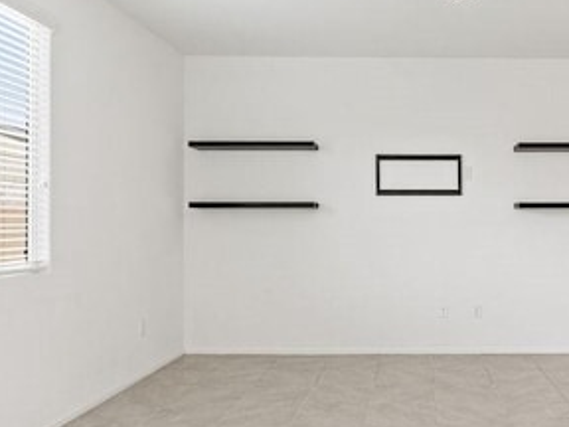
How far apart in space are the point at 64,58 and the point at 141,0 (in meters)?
0.76

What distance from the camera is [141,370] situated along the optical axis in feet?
16.8

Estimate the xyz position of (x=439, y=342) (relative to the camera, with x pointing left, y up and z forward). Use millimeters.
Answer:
(-1415, -1181, 5546)

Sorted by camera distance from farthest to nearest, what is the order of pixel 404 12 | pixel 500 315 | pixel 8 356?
1. pixel 500 315
2. pixel 404 12
3. pixel 8 356

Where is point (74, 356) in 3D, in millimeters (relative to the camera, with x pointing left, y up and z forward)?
(1236, -876, 4206)

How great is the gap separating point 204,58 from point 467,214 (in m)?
2.79

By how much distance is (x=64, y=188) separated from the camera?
4.12 meters

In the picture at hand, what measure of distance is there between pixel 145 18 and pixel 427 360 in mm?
3525

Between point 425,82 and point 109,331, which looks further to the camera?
point 425,82

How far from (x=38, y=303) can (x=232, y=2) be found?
2.25m

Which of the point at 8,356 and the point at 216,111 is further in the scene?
the point at 216,111

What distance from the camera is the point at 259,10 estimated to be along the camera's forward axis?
4.55 meters

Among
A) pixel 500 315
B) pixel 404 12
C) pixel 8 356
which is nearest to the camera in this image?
pixel 8 356

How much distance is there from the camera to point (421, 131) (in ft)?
18.4

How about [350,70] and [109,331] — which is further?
[350,70]

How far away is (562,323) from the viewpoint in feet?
17.5

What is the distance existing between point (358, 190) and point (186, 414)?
2483mm

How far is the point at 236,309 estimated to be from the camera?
592 cm

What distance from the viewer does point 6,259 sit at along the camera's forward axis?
367 cm

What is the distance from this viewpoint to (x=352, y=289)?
5709 millimetres

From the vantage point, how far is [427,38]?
195 inches

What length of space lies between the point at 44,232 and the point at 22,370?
2.50 feet

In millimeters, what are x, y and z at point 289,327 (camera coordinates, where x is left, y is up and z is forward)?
(-77, -1032, 5816)
